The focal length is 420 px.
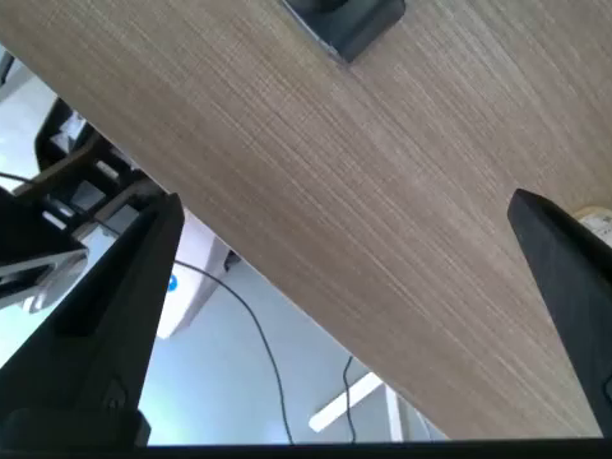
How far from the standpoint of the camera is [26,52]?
25.2 centimetres

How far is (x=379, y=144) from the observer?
0.253m

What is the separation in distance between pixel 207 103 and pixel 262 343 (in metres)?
1.072

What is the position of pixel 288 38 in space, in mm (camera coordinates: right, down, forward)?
(-9, -109, 238)

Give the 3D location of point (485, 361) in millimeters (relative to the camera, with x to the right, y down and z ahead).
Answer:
(130, 96, 300)

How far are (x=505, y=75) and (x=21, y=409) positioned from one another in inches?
10.15

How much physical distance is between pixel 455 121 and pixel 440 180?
0.117ft

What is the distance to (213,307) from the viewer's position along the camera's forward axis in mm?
1230

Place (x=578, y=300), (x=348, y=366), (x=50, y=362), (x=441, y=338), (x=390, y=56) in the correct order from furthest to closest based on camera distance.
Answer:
(x=348, y=366)
(x=441, y=338)
(x=390, y=56)
(x=578, y=300)
(x=50, y=362)

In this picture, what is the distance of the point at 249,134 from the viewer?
0.846 ft

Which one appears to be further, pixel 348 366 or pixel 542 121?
pixel 348 366

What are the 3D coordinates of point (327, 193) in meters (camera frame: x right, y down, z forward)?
(0.014, -0.023, 0.266)

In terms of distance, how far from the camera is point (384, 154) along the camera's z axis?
0.255 metres

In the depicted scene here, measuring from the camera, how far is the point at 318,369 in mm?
1232

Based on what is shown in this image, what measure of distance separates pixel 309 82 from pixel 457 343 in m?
0.205

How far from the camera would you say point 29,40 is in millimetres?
250

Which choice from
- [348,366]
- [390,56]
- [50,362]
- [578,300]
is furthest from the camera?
[348,366]

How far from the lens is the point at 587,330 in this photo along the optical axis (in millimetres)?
90

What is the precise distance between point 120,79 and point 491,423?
359mm

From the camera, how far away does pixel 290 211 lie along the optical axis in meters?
0.272

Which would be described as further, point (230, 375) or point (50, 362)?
point (230, 375)

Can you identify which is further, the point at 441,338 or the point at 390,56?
the point at 441,338

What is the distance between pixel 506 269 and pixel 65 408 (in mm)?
269
